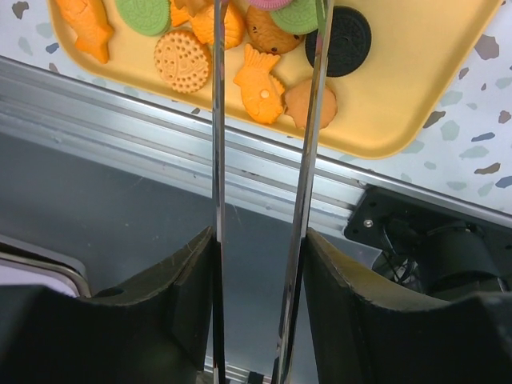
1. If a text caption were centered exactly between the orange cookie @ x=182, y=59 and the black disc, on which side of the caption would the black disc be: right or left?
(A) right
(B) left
(A) right
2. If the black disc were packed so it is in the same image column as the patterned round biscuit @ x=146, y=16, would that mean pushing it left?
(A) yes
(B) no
(A) yes
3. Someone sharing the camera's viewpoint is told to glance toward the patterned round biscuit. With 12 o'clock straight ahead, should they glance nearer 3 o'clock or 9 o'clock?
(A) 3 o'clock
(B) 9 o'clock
(B) 9 o'clock
